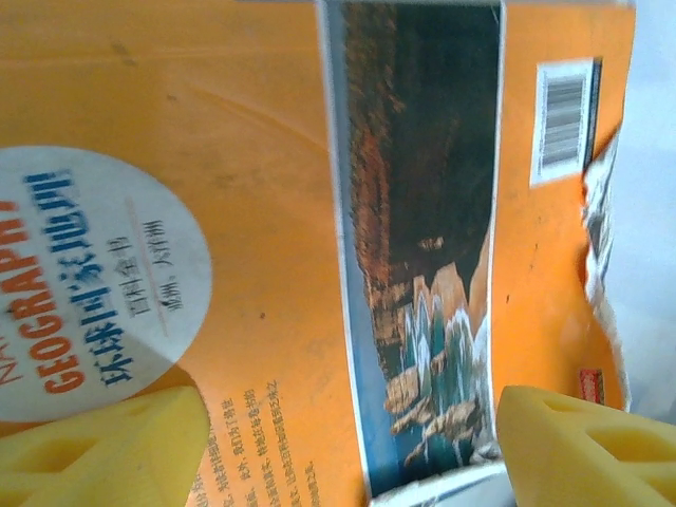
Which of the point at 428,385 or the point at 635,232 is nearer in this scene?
the point at 428,385

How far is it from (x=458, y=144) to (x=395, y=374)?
64 millimetres

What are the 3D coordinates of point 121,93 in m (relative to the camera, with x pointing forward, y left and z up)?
(0.067, 0.035, 0.026)

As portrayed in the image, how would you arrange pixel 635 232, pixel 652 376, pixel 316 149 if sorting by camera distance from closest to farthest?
pixel 316 149 < pixel 635 232 < pixel 652 376

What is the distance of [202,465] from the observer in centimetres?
9.3

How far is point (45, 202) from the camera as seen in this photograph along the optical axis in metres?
0.066

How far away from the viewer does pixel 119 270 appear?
7.5 centimetres

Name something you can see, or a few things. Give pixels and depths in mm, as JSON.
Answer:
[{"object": "orange geography book", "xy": [211, 105], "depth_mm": 74}]

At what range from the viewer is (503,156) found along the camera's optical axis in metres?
0.114

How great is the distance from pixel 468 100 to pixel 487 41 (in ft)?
0.046

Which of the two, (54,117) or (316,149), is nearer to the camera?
(54,117)

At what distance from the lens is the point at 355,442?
11.5 centimetres

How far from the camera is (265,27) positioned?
74 mm

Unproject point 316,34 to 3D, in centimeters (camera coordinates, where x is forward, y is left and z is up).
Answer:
(7.9, 0.4, 4.2)

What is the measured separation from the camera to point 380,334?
11.0cm

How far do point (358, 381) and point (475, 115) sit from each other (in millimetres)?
75

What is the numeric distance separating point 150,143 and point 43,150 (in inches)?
0.62

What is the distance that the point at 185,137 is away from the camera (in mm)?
74
